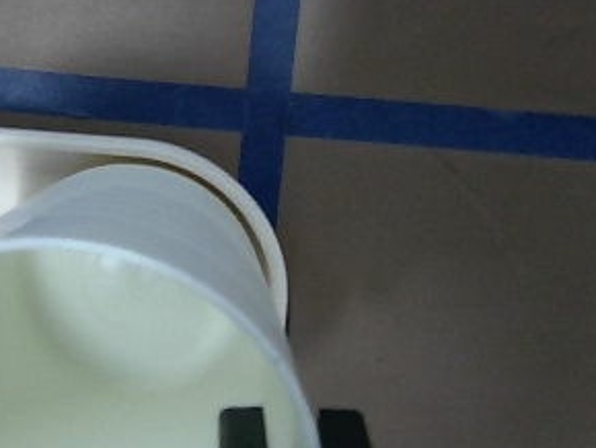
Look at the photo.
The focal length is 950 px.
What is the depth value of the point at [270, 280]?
21.3 cm
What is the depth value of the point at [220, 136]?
21.3 cm
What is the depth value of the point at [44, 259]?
21.7 cm
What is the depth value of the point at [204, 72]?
20.8 cm
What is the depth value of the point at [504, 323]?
23.0 cm
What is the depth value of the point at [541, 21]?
20.7 cm
